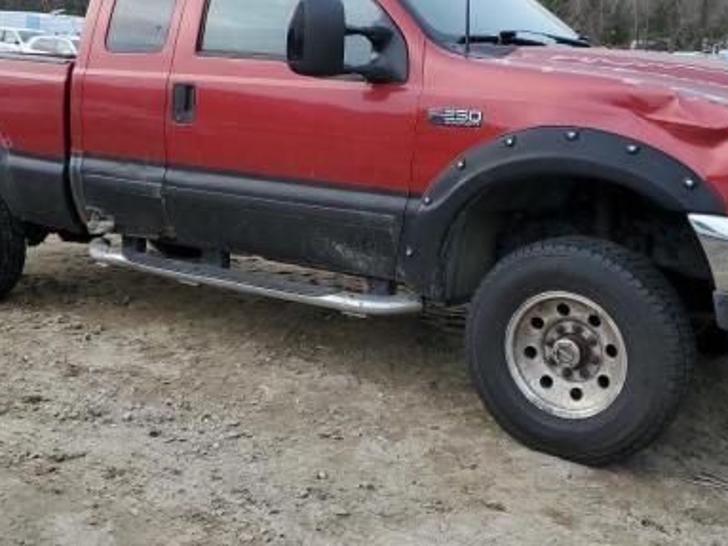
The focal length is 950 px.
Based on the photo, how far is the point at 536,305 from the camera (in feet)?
11.8

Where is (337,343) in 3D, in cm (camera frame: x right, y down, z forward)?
(-14, 36, 489)

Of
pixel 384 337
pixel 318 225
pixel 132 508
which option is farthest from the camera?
pixel 384 337

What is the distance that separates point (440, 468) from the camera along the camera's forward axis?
3.55 metres

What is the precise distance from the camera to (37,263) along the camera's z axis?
21.3 ft

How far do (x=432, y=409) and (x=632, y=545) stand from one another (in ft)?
3.93

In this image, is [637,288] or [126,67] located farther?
[126,67]

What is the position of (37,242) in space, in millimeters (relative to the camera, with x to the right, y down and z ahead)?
(-1953, -183, 5643)

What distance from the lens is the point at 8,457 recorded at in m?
3.53

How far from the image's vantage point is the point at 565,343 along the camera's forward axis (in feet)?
11.6

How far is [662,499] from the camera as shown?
338 centimetres

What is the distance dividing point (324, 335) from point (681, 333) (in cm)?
213

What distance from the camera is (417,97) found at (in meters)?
3.71

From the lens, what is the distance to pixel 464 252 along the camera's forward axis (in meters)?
3.88

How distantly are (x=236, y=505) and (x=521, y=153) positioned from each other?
63.1 inches

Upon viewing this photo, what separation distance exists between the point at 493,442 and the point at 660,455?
648 millimetres

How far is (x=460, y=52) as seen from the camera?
3705 millimetres

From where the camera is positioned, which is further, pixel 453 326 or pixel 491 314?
pixel 453 326

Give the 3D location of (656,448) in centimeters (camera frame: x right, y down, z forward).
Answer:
(116, 69, 382)

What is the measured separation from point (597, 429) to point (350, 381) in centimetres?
130

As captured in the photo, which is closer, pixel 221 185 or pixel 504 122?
pixel 504 122

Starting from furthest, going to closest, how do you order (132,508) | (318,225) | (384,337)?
1. (384,337)
2. (318,225)
3. (132,508)

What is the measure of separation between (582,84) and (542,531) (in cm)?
156
